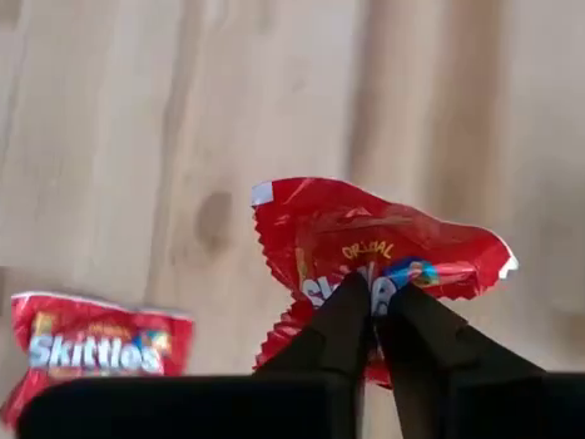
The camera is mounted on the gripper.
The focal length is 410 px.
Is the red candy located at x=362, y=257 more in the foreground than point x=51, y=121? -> yep
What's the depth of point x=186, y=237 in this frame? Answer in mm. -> 219 millimeters
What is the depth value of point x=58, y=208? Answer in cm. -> 22.1 centimeters
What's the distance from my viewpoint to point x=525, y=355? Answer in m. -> 0.210 meters
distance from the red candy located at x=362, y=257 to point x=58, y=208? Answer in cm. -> 18.1 centimeters
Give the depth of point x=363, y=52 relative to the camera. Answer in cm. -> 22.4 centimeters
